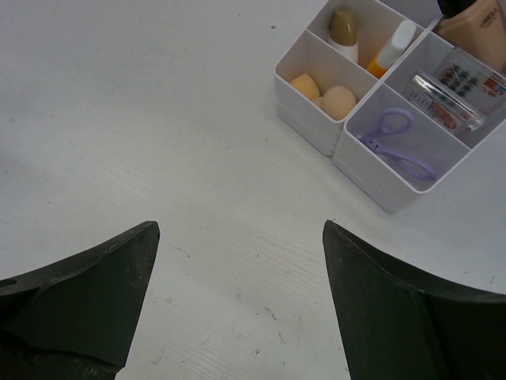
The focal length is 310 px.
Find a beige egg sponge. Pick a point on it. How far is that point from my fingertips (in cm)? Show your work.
Where the fingertips would meet: at (240, 229), depth ≈ 14.9 cm
Beige egg sponge: at (337, 100), depth ≈ 30.0 cm
Forward = object depth - fingertip depth = 30.0 - 14.9 = 15.1 cm
Right of the fingertips ≈ 8.8 cm
Down from the fingertips ≈ -10.7 cm
Distance = sqrt(forward^2 + right^2 + down^2) = sqrt(15.1^2 + 8.8^2 + (-10.7)^2) = 20.5 cm
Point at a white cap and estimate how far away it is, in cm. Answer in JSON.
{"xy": [399, 41], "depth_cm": 25.5}
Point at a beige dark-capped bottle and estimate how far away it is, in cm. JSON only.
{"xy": [471, 25], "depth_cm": 23.5}
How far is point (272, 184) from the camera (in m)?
0.348
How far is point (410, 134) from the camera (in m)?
0.283
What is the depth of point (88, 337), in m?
0.089
